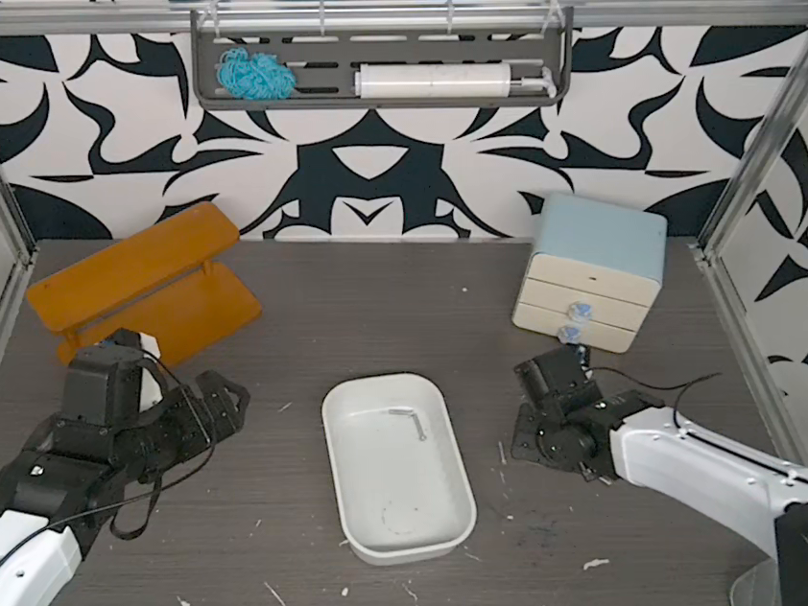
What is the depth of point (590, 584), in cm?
86.8
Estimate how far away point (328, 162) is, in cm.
114.6
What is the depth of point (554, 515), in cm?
91.8
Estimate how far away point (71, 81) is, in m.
1.028
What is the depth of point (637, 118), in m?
1.089
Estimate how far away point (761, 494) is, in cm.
50.5
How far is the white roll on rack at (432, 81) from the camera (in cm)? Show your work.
True span: about 19.5 cm
Edge pixels: (355, 81), (510, 81)
Span in pixels = 510 - 355 = 155 px
Focal length: about 730 px
Distance = focal length * true span / span in pixels = 730 * 19.5 / 155 = 91.8 cm
